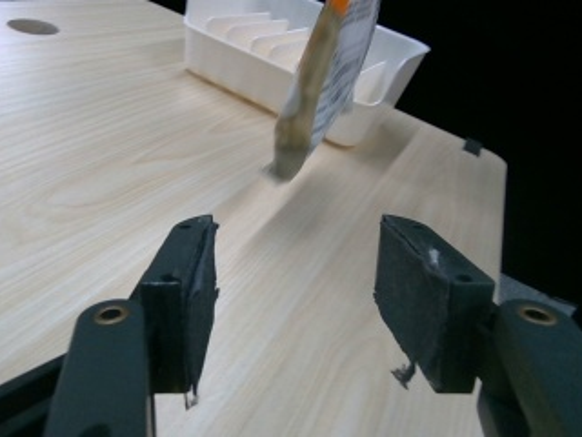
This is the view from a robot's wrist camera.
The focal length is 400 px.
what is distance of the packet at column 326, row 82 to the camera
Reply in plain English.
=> 202 millimetres or so.
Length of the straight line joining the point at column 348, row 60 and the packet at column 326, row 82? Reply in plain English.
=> Roughly 28 millimetres.
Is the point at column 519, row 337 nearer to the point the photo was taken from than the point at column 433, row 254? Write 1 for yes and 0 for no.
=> 1
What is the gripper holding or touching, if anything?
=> The gripper's jaws are open and nothing is between them.
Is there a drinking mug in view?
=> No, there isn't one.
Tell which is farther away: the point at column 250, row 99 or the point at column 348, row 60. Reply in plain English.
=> The point at column 250, row 99 is further away.
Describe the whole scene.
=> Two dark gripper fingers reach in from the bottom of the view over a light wood-grain tabletop. Beyond them, a packet with printed text is in front of a white plastic container with dividers. The area past the table's edge on the right is mostly dark.
